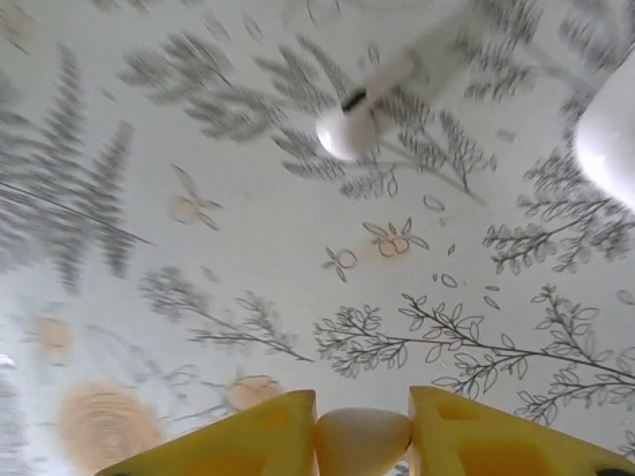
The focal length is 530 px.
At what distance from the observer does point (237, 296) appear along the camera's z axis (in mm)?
169

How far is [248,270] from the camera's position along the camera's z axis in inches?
6.52

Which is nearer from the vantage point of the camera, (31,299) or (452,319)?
(452,319)

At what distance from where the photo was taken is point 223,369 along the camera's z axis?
0.177 metres

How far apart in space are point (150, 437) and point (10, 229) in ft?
0.279

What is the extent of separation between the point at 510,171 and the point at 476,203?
13mm

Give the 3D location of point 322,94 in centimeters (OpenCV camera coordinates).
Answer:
(0.1, -4.0, 14.7)

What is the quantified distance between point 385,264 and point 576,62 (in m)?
0.076

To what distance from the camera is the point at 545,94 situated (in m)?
0.135

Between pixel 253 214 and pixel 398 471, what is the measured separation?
9.7cm

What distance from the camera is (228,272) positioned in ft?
0.548

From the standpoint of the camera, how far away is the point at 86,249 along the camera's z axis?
175 millimetres

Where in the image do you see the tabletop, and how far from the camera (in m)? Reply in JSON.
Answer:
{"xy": [125, 229], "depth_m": 0.171}

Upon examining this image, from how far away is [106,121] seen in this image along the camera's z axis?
0.162 meters

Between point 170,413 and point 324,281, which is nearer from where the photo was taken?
point 324,281

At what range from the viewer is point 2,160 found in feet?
0.569

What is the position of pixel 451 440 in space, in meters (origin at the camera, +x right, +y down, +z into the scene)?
(0.018, 0.028, 0.071)
